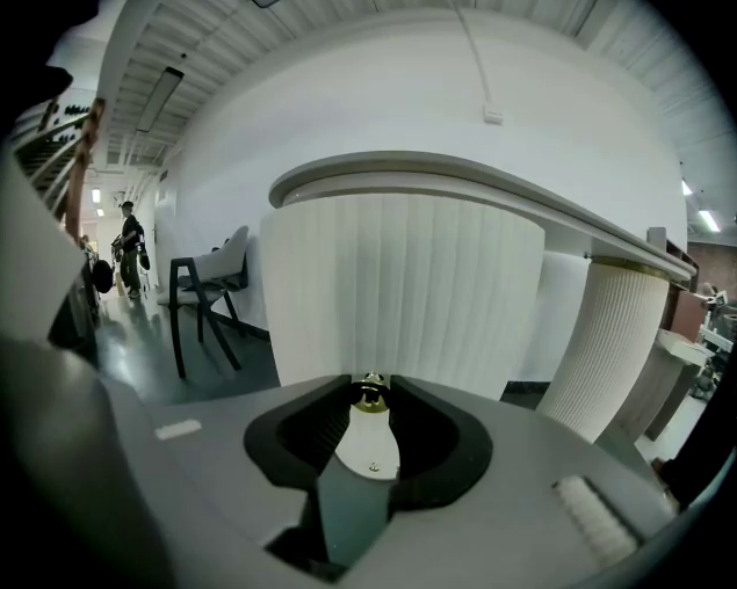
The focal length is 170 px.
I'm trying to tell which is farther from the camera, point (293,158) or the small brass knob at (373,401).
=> point (293,158)
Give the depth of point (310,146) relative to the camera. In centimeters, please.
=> about 71.7 cm
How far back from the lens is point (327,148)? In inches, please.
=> about 27.4 in
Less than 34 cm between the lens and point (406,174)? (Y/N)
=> Y
